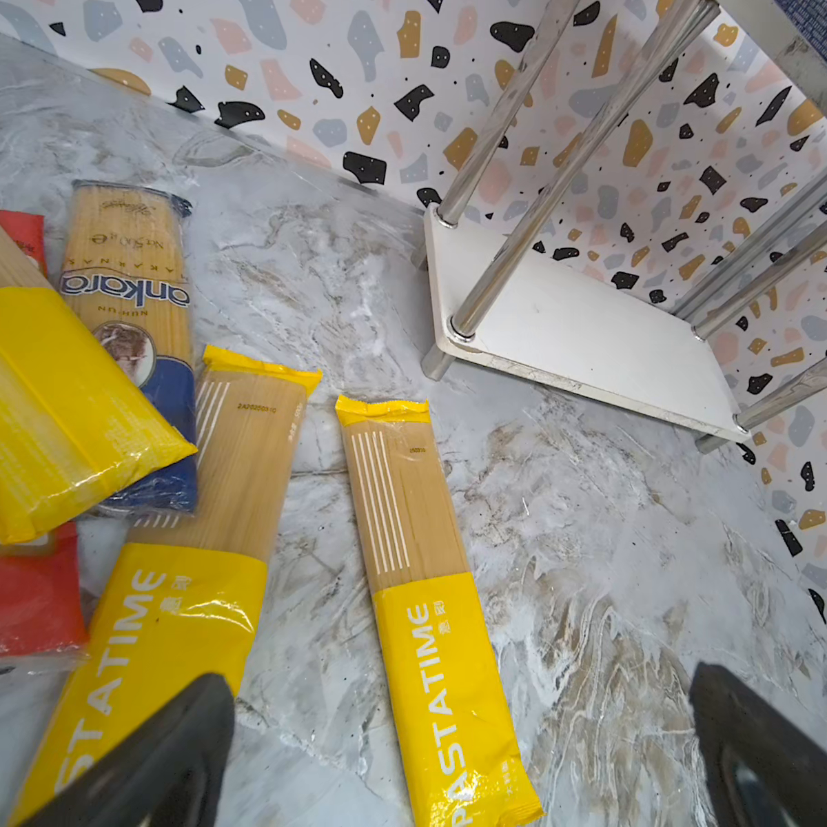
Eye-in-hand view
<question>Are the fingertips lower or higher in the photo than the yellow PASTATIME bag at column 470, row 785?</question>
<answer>higher</answer>
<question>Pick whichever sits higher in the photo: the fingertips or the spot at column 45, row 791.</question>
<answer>the fingertips</answer>
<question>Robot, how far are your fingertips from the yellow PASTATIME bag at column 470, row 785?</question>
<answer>about 251 millimetres</answer>
